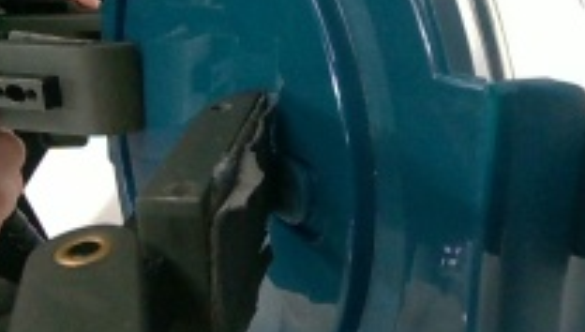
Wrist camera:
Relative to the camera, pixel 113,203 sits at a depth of 37 cm.
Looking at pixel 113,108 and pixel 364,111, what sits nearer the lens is pixel 364,111.
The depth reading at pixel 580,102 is 7 cm.
